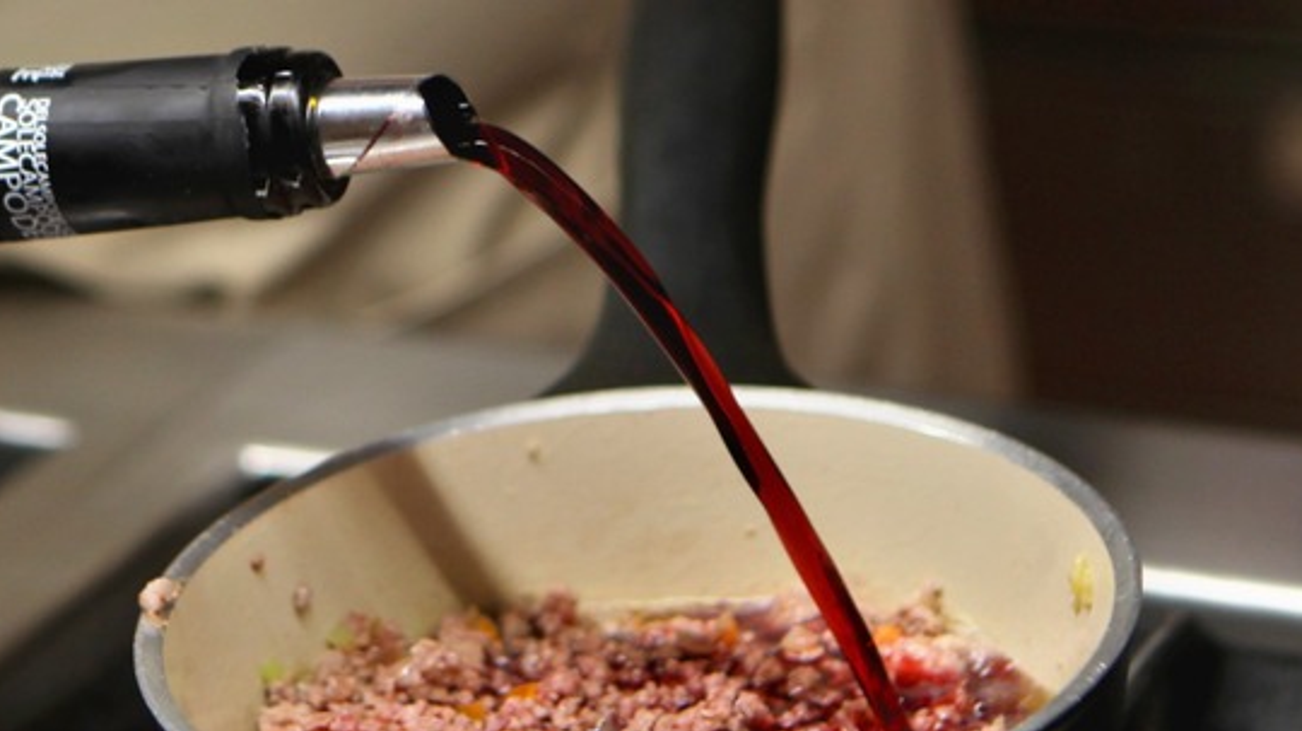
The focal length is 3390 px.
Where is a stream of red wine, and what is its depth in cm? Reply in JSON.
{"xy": [698, 375], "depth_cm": 63.5}
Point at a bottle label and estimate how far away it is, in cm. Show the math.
Pixel: (20, 153)
Edges: (18, 71), (22, 237)
Size in the image = √((22 - 18)² + (237 - 71)²) = 166 px
True size ≈ 3.0 cm
Depth = focal length · true size / size in the image = 3390 · 3.0 / 166 = 61.3 cm
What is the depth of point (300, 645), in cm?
67.3
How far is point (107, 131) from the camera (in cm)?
60.5
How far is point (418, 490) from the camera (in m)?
0.682
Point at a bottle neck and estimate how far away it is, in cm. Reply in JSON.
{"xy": [83, 148], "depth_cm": 60.8}
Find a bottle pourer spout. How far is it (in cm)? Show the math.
Pixel: (379, 124)
Edges: (319, 131), (459, 97)
Size in the image = √((459 - 319)² + (131 - 97)²) = 144 px
True size ≈ 2.5 cm
Depth = focal length · true size / size in the image = 3390 · 2.5 / 144 = 58.9 cm
